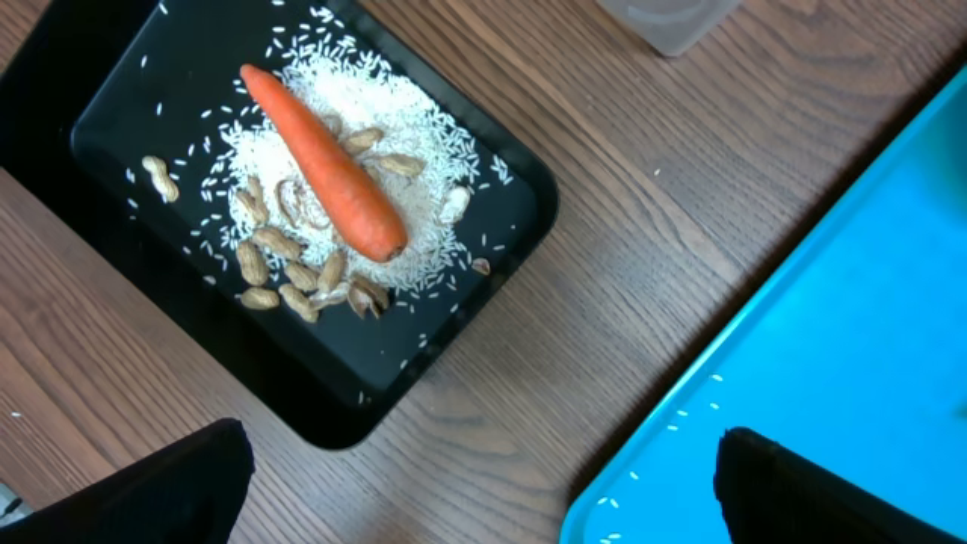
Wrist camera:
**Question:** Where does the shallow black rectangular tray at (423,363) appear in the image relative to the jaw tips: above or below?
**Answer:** Above.

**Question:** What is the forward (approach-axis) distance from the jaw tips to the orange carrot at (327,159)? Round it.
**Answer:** 17 cm.

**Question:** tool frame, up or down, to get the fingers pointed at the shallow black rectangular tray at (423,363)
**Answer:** Down.

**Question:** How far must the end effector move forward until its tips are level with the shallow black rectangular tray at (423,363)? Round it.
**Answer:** 16 cm.

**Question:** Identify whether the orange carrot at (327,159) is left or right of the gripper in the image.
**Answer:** Left.

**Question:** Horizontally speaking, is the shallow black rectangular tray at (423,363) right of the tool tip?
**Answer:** Nope.

